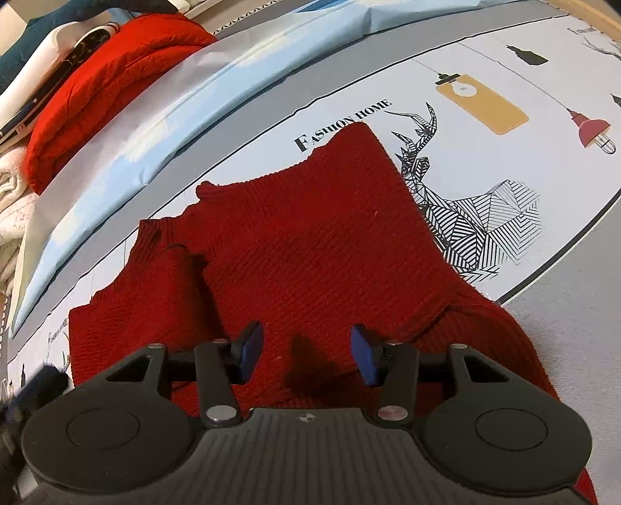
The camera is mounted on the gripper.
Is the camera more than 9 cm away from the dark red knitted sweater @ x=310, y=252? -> Yes.
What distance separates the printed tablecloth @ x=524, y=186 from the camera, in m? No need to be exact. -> The printed tablecloth @ x=524, y=186 sits about 0.20 m away.
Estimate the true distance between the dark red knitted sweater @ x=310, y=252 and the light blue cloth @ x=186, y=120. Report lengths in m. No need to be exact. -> Roughly 0.41 m in a straight line.
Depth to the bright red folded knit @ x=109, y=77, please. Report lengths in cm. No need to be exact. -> Looks like 40 cm.
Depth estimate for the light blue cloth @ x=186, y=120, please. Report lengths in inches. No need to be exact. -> Approximately 18 in.
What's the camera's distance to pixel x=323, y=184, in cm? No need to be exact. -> About 26 cm from the camera.
